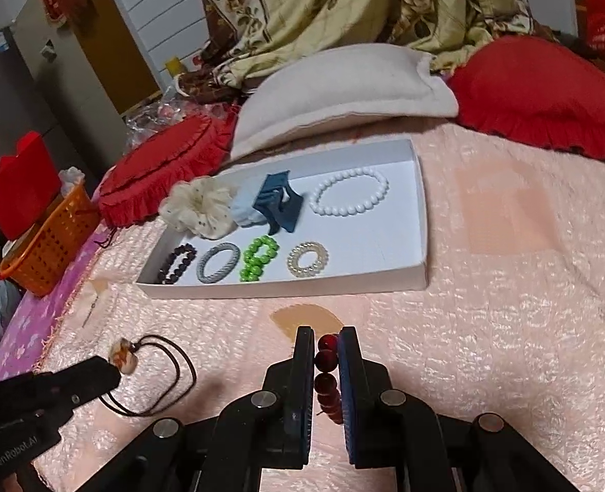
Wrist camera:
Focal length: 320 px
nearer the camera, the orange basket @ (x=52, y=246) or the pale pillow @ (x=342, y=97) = pale pillow
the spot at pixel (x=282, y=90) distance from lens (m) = 0.496
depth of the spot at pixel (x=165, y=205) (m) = 0.417
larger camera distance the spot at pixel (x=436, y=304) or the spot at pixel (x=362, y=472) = spot at pixel (x=436, y=304)
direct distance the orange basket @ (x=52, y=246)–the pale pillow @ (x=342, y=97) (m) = 0.673
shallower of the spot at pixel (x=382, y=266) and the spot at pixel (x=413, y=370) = spot at pixel (x=413, y=370)
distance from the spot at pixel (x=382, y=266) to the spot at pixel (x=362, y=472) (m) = 0.178
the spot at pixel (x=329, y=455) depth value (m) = 0.183
